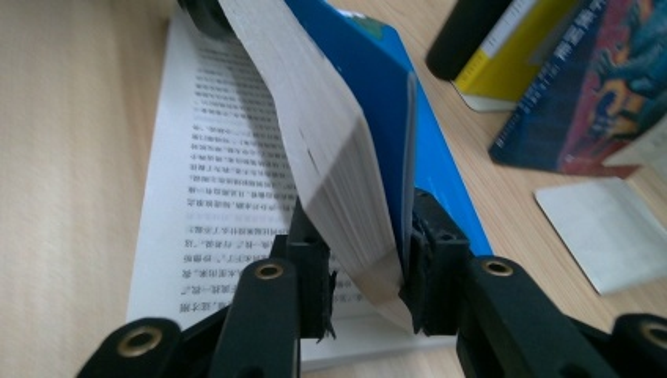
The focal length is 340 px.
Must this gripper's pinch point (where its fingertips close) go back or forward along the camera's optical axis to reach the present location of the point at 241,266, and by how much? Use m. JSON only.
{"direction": "forward", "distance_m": 0.052}

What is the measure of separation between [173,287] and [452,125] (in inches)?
9.35

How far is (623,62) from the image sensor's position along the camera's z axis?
23.1 cm

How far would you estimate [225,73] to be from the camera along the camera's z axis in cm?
23.3

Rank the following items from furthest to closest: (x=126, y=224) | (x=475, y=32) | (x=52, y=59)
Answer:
(x=475, y=32), (x=52, y=59), (x=126, y=224)

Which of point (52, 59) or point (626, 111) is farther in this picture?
point (626, 111)

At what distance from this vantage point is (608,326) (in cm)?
21.8

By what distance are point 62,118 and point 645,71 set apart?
0.37 m

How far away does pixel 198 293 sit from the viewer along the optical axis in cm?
15.2

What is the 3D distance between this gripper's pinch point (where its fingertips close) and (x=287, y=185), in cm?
9.4

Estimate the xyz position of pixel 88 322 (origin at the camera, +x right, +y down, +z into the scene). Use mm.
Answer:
(-96, 52, 133)

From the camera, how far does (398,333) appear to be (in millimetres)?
170

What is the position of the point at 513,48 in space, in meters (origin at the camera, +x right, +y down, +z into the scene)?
(0.148, -0.115, 0.276)

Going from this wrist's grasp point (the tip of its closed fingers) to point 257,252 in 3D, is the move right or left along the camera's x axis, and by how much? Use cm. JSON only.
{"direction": "left", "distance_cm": 4.6}

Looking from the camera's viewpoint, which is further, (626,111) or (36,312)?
(626,111)

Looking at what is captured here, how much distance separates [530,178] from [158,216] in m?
0.27

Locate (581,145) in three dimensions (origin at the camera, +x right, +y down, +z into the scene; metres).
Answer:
(0.203, -0.036, 0.276)

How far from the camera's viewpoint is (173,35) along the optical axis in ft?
0.78

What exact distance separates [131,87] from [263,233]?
0.12m

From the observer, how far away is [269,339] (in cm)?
5.4

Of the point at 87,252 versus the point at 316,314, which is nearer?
the point at 316,314

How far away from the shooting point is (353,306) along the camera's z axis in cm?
17.0

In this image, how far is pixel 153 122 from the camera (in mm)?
193

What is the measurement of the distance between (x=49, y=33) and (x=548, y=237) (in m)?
0.35

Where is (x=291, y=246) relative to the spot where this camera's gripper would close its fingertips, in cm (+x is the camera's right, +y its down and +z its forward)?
(-1.8, 0.5, -3.5)

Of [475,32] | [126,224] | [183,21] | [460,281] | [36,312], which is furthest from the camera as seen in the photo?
[475,32]

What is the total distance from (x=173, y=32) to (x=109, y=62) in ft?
0.17
